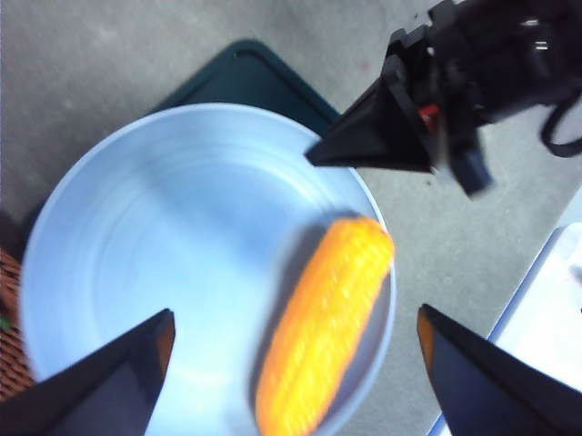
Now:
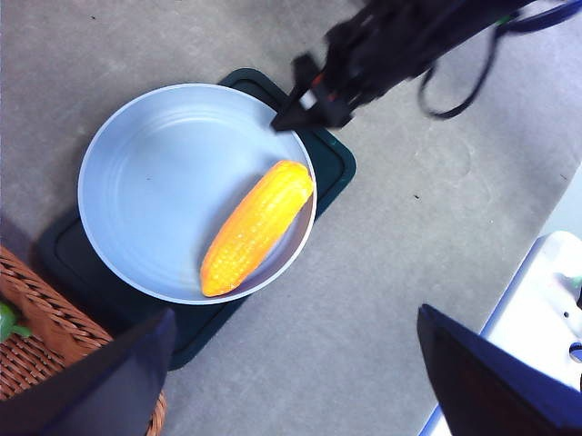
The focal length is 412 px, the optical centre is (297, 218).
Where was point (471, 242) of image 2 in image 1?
[485, 233]
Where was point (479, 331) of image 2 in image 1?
[493, 326]
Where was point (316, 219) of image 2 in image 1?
hidden
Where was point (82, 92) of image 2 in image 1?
[69, 61]
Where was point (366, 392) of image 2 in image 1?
[372, 391]
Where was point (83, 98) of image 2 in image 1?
[69, 68]
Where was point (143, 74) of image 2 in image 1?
[135, 43]
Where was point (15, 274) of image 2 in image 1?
out of view
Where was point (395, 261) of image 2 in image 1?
[404, 251]
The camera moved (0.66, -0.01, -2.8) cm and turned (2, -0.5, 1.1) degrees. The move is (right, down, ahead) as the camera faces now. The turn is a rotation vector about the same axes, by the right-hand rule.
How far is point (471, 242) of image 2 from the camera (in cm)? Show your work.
Same point in image 1: (485, 233)
Lens distortion: small
Without the rotation = (485, 233) rotated by (-2, 0.5, -1.1) degrees = (490, 244)
Parallax in x = 490 - 471 = 19 px
Pixels from centre = 490 - 297 = 193 px
Depth = (focal length * move right - pixels from centre * move ahead) / parallax = (412 * 0.66 - 193 * (-2.8)) / 19 = (271.92 - (-540.4)) / 19 = 812.32 / 19 = 42.8 cm
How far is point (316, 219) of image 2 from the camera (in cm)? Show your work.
Same point in image 1: hidden, so can't triangulate
Depth ~ 40.3 cm
